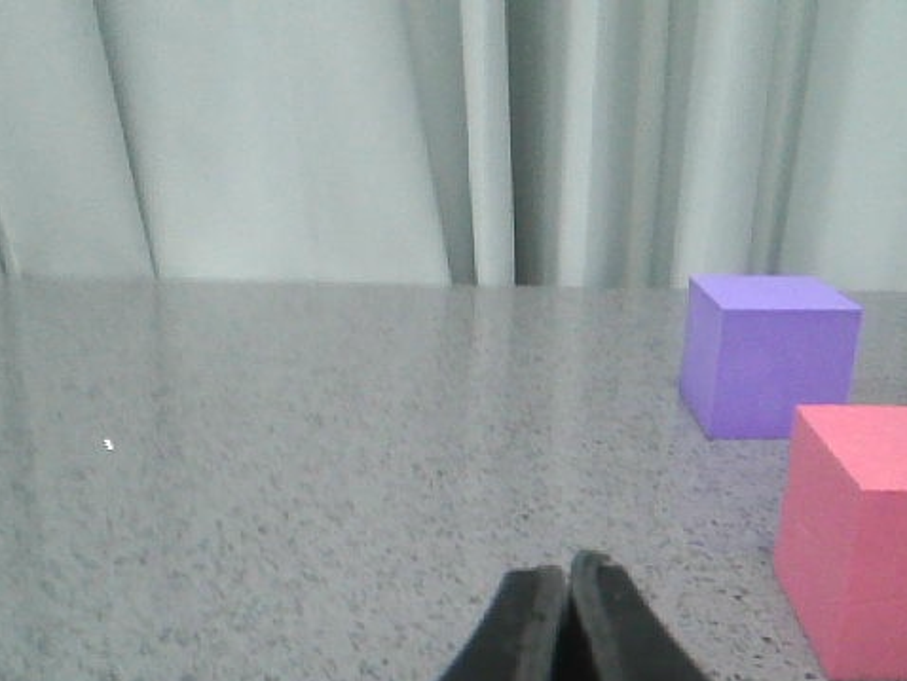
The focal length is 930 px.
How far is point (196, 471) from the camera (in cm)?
36.2
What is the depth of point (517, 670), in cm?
9.0
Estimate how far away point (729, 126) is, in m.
0.62
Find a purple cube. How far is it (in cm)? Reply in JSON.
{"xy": [771, 340], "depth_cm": 39.3}
